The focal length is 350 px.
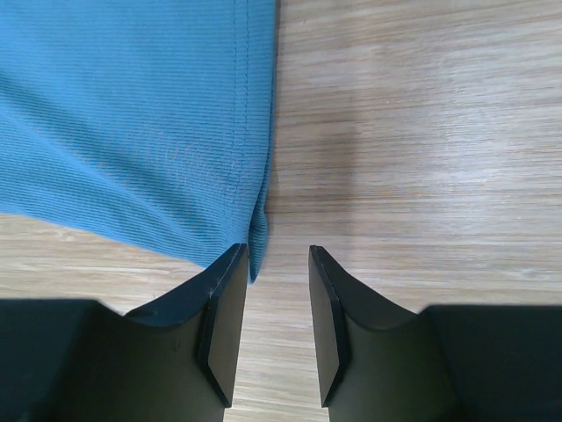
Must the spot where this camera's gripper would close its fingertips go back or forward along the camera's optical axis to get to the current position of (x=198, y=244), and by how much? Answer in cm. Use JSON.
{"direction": "forward", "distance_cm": 2.8}

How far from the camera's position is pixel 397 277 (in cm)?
16.4

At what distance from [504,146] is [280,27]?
98 millimetres

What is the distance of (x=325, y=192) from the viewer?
0.510 feet

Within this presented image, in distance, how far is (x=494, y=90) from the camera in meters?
0.12

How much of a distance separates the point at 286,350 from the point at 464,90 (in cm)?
16.0

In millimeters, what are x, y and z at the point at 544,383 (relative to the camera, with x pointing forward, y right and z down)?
(30, 23, 15)

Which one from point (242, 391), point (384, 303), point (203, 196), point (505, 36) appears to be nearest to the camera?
point (384, 303)

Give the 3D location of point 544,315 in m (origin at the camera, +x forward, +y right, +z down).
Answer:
(0.034, 0.026, 0.010)

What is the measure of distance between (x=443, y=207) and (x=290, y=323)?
101 mm

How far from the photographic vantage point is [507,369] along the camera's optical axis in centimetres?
3.1

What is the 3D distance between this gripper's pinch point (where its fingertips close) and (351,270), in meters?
0.04

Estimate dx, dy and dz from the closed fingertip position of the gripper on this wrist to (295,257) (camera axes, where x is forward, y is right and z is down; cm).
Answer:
(2.4, 0.9, 0.5)

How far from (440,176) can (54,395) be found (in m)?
0.14

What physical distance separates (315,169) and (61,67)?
128 millimetres

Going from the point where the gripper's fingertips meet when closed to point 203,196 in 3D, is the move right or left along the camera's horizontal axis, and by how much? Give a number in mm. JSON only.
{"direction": "left", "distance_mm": 36}

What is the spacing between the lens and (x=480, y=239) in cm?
14.8

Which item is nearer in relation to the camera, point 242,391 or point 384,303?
point 384,303

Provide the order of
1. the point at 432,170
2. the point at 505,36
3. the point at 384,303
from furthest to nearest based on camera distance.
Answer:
the point at 432,170, the point at 505,36, the point at 384,303

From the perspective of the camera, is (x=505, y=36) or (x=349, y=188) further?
(x=349, y=188)

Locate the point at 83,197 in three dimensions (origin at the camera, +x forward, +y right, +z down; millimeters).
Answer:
(183, -106, -7)

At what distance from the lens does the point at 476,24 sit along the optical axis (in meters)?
0.12

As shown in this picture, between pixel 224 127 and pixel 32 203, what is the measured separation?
0.418 feet

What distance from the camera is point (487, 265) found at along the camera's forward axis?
5.96 inches

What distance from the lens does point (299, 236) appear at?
0.550 feet

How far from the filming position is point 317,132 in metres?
0.15
